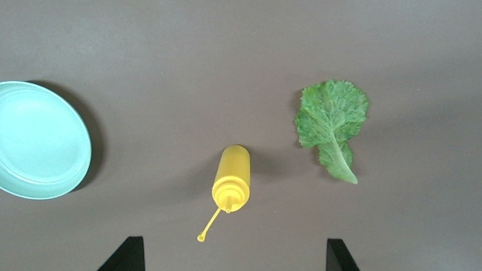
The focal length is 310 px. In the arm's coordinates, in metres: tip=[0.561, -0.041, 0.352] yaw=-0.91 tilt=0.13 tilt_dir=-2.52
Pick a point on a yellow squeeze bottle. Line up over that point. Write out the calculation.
Yellow squeeze bottle: pixel (230, 188)
Going straight down, the gripper lands at: (250, 116)
Offset right in the picture: about -0.022 m
Offset up in the picture: about -0.061 m
Picture right, in the arm's axes = (cos(yaw), sin(yaw)) = (cos(-0.91), sin(-0.91)) = (0.614, -0.790)
Picture up, in the arm's axes = (-sin(yaw), cos(yaw)) = (0.790, 0.614)
Move = offset right * picture right + offset up * picture up = -0.022 * (0.614, -0.790) + (-0.061) * (0.790, 0.614) = (-0.062, -0.020) m
Goal = tip + move = (0.561, -0.041) + (-0.062, -0.020) = (0.499, -0.061) m
Distance to move = sqrt((-0.062)^2 + (-0.020)^2) = 0.065 m
Lined up before the move (within 0.02 m)? 0.065 >= 0.02, so no
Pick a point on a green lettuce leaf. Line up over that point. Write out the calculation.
Green lettuce leaf: pixel (330, 117)
Going straight down, the gripper lands at: (250, 116)
Offset right in the picture: about 0.126 m
Offset up in the picture: about 0.002 m
Picture right, in the arm's axes = (cos(yaw), sin(yaw)) = (cos(-0.91), sin(-0.91)) = (0.614, -0.790)
Picture up, in the arm's axes = (-sin(yaw), cos(yaw)) = (0.790, 0.614)
Move = offset right * picture right + offset up * picture up = 0.126 * (0.614, -0.790) + 0.002 * (0.790, 0.614) = (0.079, -0.098) m
Goal = tip + move = (0.561, -0.041) + (0.079, -0.098) = (0.640, -0.139) m
Distance to move = sqrt(0.079^2 + (-0.098)^2) = 0.126 m
Lined up before the move (within 0.02 m)? 0.126 >= 0.02, so no
